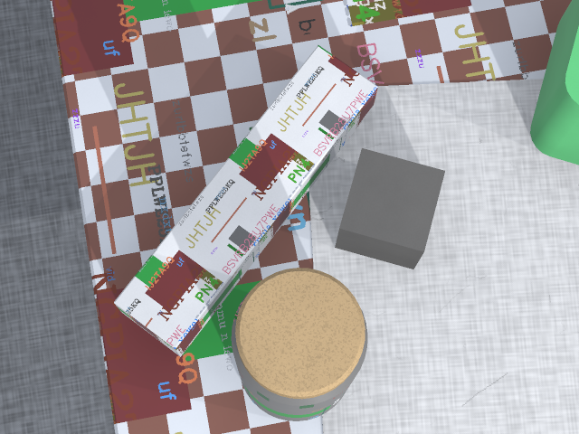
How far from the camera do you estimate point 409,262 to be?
652 mm

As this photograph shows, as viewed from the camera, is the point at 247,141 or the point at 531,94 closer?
the point at 247,141

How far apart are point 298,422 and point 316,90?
7.60 inches

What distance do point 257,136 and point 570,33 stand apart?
18.8 cm

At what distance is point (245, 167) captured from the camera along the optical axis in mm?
642

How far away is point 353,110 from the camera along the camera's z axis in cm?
65.1

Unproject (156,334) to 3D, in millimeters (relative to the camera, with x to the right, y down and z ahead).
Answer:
(-73, 65, 618)

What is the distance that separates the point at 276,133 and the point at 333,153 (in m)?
0.041

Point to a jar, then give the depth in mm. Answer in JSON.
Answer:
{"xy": [298, 343], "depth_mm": 520}

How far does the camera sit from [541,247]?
67.0cm

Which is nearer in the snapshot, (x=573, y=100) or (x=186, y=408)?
(x=573, y=100)

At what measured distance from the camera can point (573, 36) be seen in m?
0.622

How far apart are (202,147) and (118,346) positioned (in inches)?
5.14

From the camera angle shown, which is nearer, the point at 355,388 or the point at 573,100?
the point at 573,100

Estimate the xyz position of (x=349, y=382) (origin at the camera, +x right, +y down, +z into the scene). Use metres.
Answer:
(0.029, 0.079, 0.535)

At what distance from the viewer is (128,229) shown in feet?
2.201

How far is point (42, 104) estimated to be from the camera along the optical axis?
160.8 cm

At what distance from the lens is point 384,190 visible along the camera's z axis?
2.056ft
